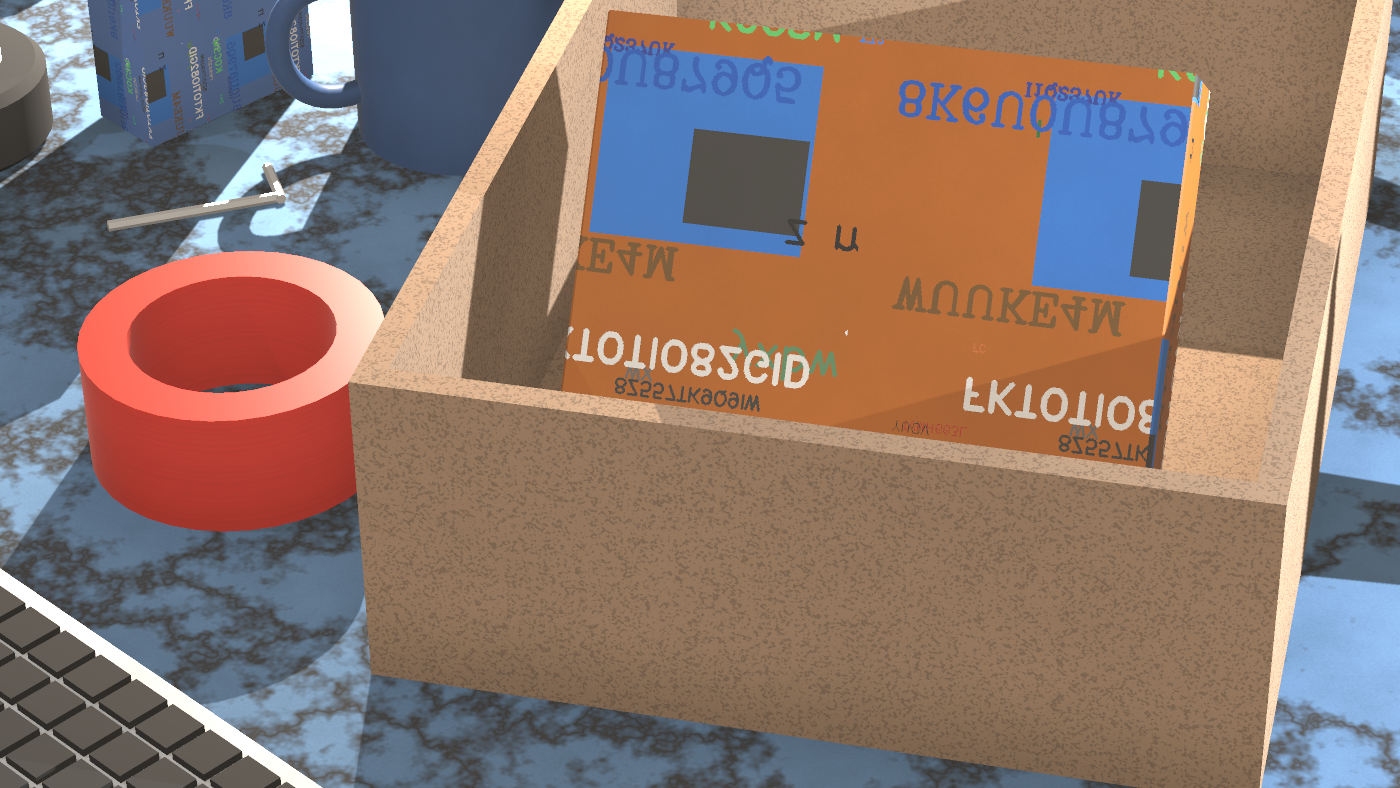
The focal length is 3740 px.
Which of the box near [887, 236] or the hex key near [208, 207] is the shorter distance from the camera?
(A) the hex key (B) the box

B

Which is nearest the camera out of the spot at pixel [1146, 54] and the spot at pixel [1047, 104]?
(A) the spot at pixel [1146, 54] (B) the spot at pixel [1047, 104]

B

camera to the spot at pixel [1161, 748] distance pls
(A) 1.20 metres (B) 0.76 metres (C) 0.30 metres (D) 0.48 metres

A

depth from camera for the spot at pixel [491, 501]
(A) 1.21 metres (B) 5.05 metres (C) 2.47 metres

A

